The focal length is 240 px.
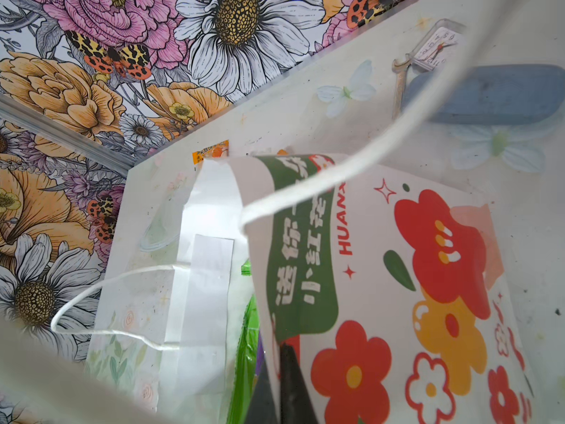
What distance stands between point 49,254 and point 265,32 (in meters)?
0.77

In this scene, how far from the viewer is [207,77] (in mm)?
587

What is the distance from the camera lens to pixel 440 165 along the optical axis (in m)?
0.32

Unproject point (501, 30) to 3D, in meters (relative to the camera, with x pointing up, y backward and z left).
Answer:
(0.229, -0.339, -0.296)

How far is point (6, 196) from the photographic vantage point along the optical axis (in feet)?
1.96

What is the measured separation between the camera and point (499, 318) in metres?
0.19

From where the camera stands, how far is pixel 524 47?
1.044 ft

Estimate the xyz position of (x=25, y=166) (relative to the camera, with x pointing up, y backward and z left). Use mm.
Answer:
(117, -644, 700)

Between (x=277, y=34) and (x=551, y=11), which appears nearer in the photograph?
(x=551, y=11)

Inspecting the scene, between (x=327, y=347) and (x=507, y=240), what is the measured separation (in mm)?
280

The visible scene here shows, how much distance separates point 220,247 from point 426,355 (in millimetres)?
171

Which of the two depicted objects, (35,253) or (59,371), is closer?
(59,371)

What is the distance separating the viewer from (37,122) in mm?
674

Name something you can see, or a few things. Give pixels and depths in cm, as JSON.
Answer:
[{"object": "blue-grey oblong case", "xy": [486, 97], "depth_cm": 28.9}, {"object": "small square clock", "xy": [437, 48], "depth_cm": 35.2}, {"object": "metal wrench", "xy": [399, 84], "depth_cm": 39.1}]

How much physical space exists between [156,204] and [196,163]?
196 mm

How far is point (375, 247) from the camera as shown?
5.58 inches

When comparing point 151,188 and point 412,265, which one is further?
point 151,188

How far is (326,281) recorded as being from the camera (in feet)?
0.37
